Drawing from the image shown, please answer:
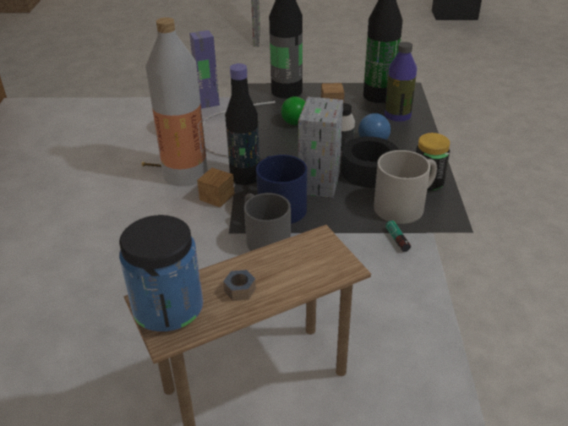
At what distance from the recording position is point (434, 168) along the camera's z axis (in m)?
1.135

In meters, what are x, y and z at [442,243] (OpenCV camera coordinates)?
(0.536, 0.101, 2.108)

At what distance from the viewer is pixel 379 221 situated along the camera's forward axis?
3.661 ft

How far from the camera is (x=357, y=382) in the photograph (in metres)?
0.847

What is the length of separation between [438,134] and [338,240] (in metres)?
0.462

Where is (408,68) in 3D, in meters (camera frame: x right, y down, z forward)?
(0.264, -0.305, 1.323)

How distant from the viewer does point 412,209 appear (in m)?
1.094

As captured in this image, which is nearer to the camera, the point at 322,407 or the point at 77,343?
the point at 322,407

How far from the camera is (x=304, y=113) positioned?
1102 millimetres

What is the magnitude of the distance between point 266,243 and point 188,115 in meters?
0.284

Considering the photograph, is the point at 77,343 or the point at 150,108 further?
the point at 150,108

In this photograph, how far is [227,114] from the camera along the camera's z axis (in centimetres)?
113.4

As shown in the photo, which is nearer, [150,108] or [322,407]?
[322,407]

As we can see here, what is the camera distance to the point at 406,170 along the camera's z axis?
1.143 m

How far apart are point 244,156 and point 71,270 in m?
0.366

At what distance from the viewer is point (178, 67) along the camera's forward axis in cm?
107.1

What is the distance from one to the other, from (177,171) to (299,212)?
256 mm
